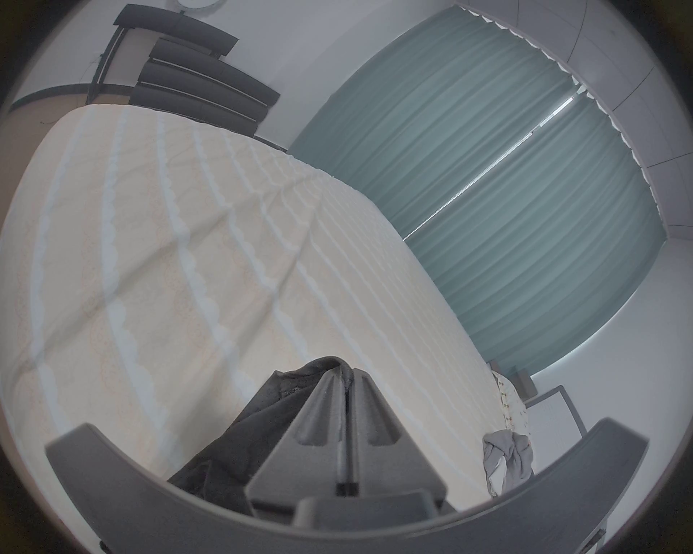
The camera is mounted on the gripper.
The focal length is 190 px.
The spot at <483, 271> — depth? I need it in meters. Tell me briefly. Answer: Estimated at 1.228 m.
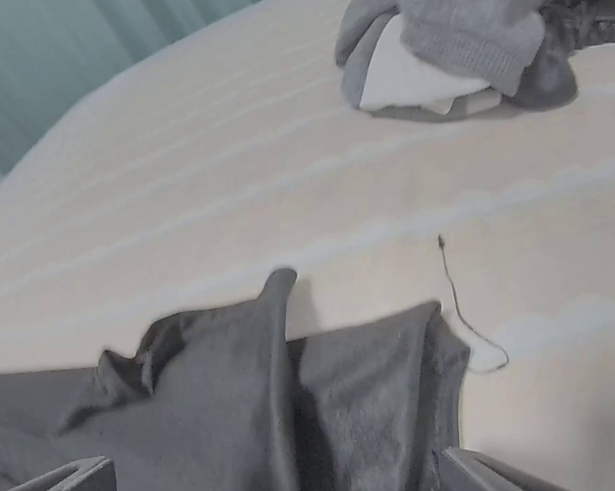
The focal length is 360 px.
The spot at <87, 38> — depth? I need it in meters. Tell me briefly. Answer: Estimated at 1.306 m.
